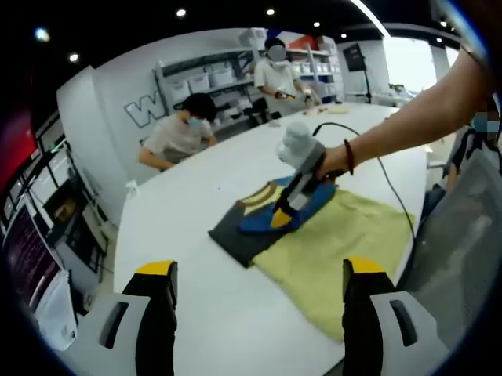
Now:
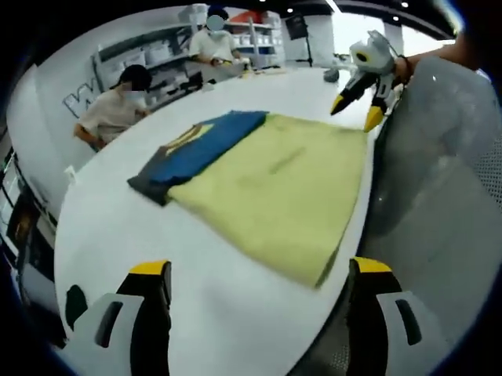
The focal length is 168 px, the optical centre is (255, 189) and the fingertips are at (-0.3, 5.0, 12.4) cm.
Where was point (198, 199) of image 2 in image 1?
[278, 271]
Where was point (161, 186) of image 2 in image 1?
[243, 248]
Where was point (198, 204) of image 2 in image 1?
[279, 277]
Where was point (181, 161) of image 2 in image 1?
[259, 225]
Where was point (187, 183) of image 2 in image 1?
[266, 251]
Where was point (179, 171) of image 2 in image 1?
[257, 235]
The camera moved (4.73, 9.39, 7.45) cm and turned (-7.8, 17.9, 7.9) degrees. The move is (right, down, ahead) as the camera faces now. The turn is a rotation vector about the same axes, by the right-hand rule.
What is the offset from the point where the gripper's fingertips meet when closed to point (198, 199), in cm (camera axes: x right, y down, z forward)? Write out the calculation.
In image 1: (278, 271)
Lens distortion: too large to triangulate
Estimated depth ≈ 21.8 cm
Right of the camera ≈ -7.6 cm
Down from the camera ≈ 1.4 cm
From the fingertips = (right, down, depth) − fingertips = (-7.6, 1.4, 21.8) − (-0.3, 5.0, 12.4) = (-7.3, -3.6, 9.4) cm
Between the fingers? no
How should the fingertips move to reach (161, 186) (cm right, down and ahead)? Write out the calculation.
In image 1: (243, 248)
Lens distortion: too large to triangulate
Estimated depth ≈ 24.9 cm
Right of the camera ≈ -15.5 cm
Down from the camera ≈ -0.4 cm
From the fingertips = (right, down, depth) − fingertips = (-15.5, -0.4, 24.9) − (-0.3, 5.0, 12.4) = (-15.2, -5.4, 12.5) cm
Between the fingers? no
